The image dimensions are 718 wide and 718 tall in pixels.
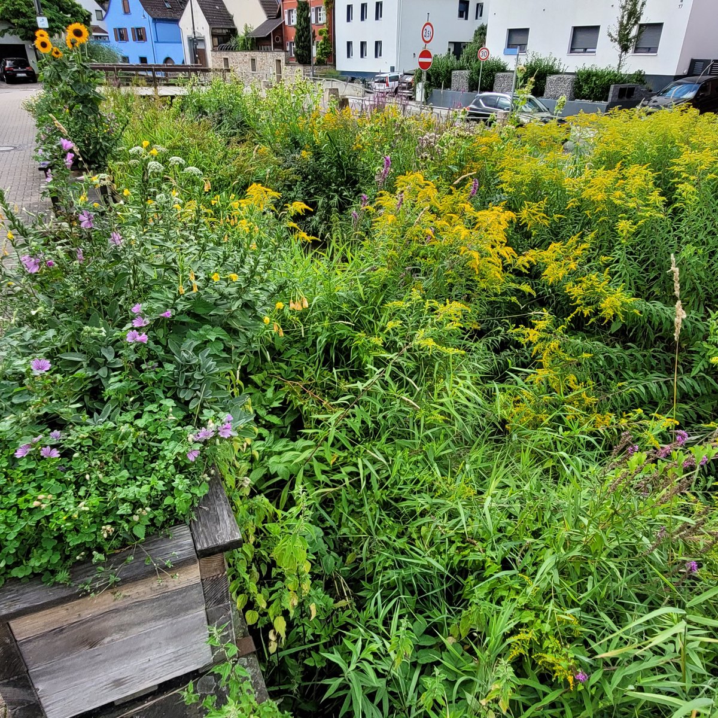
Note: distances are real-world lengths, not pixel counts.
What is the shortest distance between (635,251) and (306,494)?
3464mm

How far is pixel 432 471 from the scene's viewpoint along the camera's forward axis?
241cm

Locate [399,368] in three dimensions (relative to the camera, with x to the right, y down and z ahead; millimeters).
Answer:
(238, 55, 2949)

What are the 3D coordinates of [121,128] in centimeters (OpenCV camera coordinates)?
(-281, -272, 591)

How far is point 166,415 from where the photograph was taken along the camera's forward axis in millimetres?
1700

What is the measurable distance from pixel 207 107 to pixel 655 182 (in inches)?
302

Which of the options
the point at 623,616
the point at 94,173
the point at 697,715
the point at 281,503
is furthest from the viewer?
the point at 94,173

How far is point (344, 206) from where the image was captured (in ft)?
17.7

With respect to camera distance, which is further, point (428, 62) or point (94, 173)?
point (428, 62)

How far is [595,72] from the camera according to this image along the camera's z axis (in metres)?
22.9

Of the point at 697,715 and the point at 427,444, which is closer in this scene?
the point at 697,715

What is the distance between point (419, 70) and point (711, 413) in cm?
2478

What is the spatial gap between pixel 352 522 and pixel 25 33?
53.1 metres

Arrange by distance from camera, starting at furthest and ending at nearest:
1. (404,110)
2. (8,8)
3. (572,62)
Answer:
1. (8,8)
2. (572,62)
3. (404,110)

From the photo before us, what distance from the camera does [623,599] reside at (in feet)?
5.94

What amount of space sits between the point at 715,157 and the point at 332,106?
4415 mm

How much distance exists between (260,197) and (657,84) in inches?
1011

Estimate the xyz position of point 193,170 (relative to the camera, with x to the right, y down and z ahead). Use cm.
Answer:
(-81, -92, 246)

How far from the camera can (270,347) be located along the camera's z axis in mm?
2932

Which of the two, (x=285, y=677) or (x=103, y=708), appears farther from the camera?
(x=285, y=677)

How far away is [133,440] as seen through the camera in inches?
61.8

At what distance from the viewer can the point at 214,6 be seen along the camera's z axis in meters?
46.6

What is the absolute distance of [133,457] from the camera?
1561 millimetres
